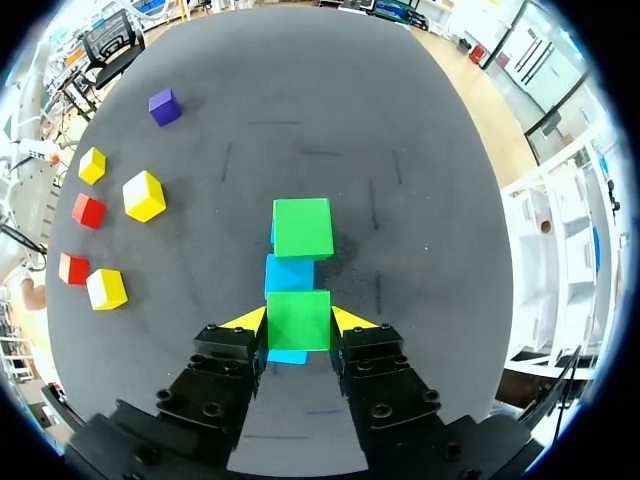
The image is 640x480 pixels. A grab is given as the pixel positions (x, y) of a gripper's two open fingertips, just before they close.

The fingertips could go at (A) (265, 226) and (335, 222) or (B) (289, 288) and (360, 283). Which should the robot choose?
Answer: A

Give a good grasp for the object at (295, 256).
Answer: [[261, 241], [340, 239]]

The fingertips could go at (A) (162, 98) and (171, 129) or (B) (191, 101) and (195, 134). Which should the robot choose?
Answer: A

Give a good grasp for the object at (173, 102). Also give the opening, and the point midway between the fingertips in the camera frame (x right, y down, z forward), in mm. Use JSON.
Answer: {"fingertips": [[149, 121], [187, 100]], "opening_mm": 54, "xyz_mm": [-167, -147, 181]}

